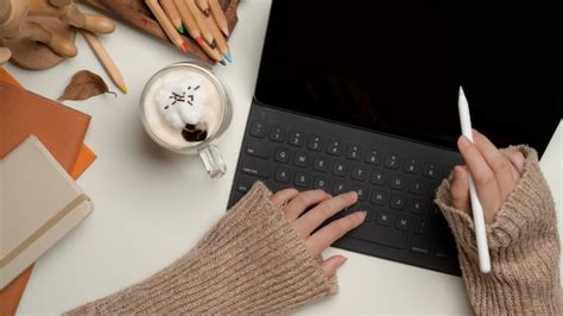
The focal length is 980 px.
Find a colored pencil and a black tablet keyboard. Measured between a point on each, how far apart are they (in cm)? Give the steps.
Colored pencil: at (105, 59), depth ≈ 94.3 cm
Black tablet keyboard: at (360, 171), depth ≈ 93.0 cm
Offset across the image ≈ 26.8 cm
Depth offset = 94.3 − 93.0 = 1.3 cm
Total distance = √(offset across the image² + depth offset²) = √(26.8² + 1.3²) = 26.8 cm
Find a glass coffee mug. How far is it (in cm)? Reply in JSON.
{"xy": [188, 112], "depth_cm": 84.4}
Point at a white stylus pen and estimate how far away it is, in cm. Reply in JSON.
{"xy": [472, 190], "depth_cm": 87.4}
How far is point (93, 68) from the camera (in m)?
0.952
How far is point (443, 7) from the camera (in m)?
0.897
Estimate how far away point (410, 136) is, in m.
0.927
